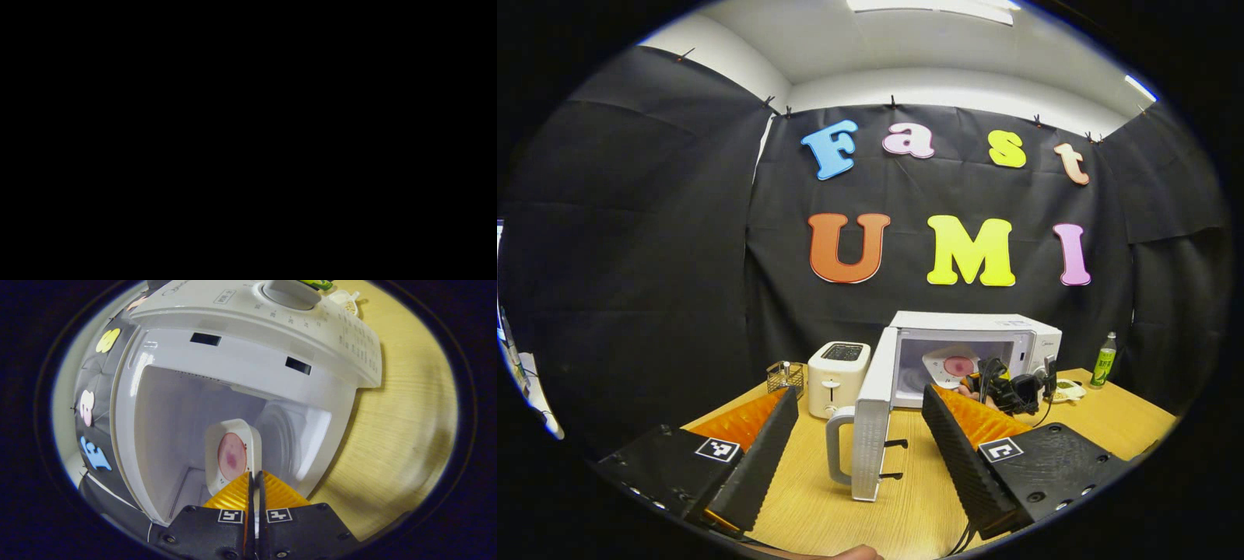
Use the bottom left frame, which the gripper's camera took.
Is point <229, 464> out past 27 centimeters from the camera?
no
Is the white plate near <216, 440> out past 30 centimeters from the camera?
no
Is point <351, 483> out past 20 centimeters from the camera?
no
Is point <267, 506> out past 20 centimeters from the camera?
no
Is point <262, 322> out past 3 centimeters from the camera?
yes
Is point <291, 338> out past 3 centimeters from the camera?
yes
